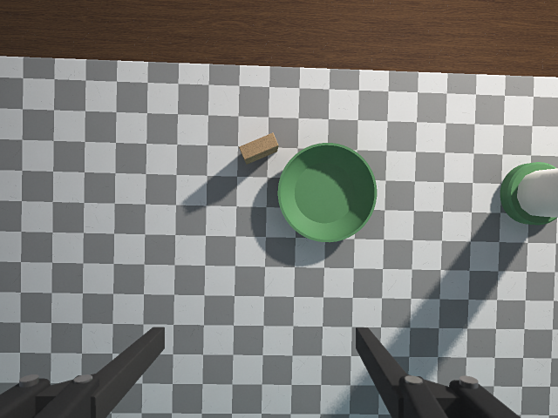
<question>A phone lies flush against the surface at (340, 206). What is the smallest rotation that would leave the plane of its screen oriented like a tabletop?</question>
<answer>Approximately 0 deg</answer>
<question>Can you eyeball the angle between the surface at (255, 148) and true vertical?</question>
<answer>Approximately 89 deg</answer>
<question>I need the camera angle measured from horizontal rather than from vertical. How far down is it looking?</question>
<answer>Approximately 88 deg</answer>
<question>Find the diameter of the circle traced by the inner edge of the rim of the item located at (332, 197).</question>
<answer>Approximately 12.9 centimeters</answer>
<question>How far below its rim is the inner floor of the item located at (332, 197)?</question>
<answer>Approximately 2.6 centimeters</answer>
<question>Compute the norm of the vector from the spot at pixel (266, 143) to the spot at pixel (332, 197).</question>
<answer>Approximately 13.0 centimeters</answer>
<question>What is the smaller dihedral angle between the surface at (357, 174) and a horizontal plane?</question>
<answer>Approximately 40 deg</answer>
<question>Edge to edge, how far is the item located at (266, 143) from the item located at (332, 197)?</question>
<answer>Approximately 2.2 centimeters</answer>
